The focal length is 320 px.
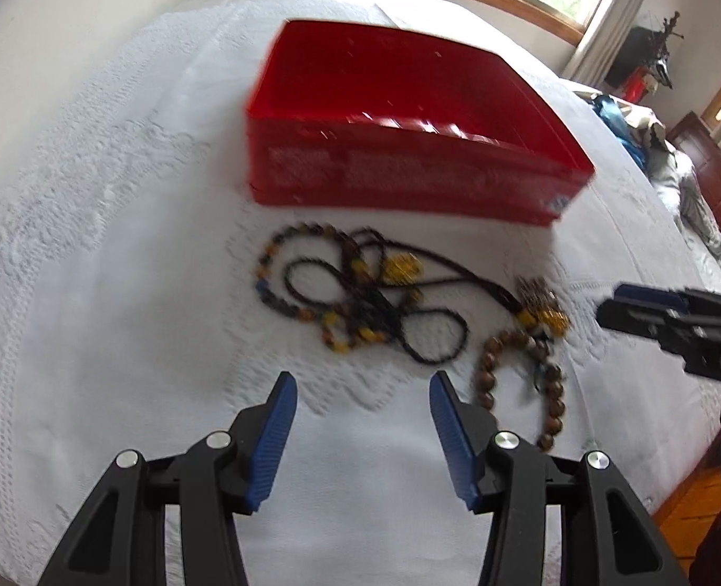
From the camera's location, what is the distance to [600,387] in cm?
17.5

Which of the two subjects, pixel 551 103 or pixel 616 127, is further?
pixel 616 127

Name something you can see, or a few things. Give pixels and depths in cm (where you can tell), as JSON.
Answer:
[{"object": "brown wooden bead bracelet", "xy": [521, 388]}, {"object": "box", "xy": [404, 182], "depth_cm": 19.1}]

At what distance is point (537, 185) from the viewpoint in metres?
0.195

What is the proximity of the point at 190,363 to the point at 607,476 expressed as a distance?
17.7 cm

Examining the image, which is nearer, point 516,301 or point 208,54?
point 516,301

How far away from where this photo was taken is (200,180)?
205mm

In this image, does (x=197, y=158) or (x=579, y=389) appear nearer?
(x=579, y=389)

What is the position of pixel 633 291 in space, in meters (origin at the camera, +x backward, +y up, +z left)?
(-0.163, 0.002, -0.186)

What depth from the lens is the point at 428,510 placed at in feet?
0.427

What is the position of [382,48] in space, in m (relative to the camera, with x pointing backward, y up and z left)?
(-0.285, 0.273, -0.024)

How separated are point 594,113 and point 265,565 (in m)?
0.834

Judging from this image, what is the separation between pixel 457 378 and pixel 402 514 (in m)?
0.078

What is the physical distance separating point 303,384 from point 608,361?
0.709 feet

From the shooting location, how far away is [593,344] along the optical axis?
191mm

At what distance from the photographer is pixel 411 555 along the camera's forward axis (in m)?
0.117

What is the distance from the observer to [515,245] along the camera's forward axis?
0.221 meters

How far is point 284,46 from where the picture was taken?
0.831 ft
